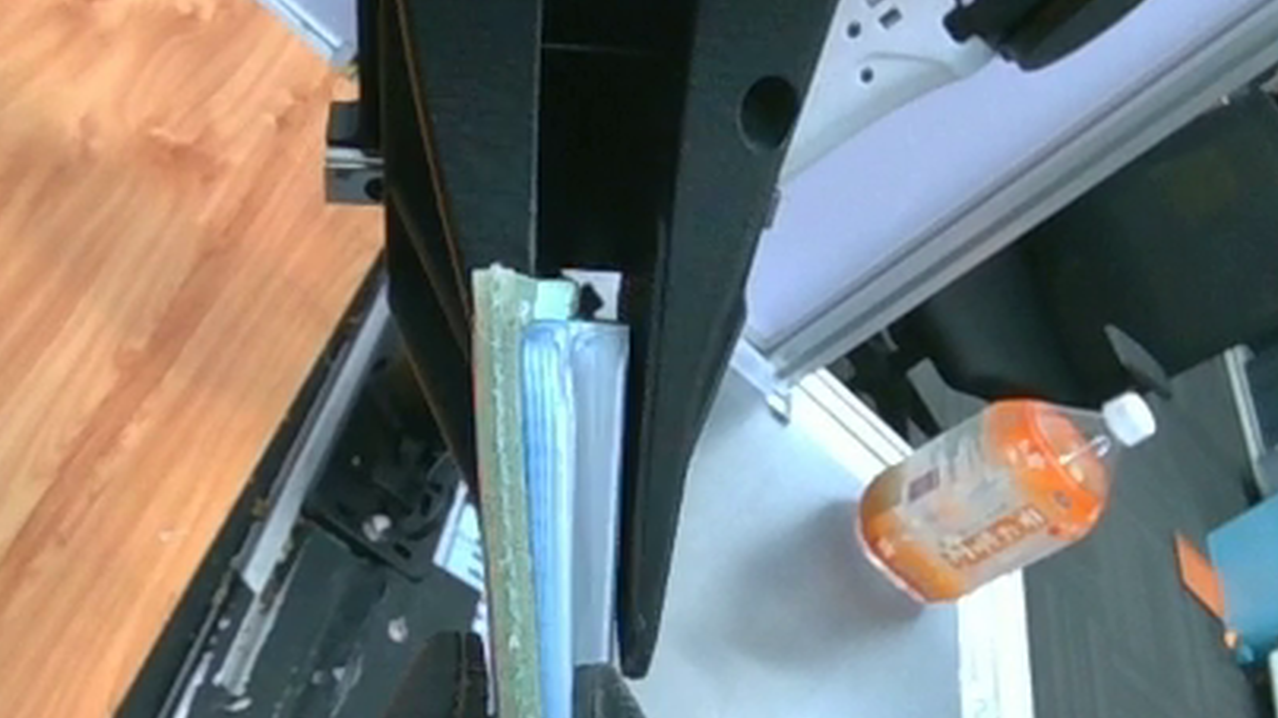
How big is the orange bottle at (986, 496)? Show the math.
Real span ≈ 20.6 cm
Opposite edges: (870, 555), (1150, 415)
Apparent span = √((1150 − 870)² + (555 − 415)²) = 313 px
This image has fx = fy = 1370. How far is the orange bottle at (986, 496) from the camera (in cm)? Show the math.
Depth = focal length × real span ÷ apparent span = 1370 × 20.6 ÷ 313 = 90.2 cm
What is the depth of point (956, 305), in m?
2.50
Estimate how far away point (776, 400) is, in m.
0.99
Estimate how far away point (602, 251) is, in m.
0.20
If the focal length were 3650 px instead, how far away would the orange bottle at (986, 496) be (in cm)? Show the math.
Depth = focal length × real span ÷ apparent span = 3650 × 20.6 ÷ 313 = 240.2 cm
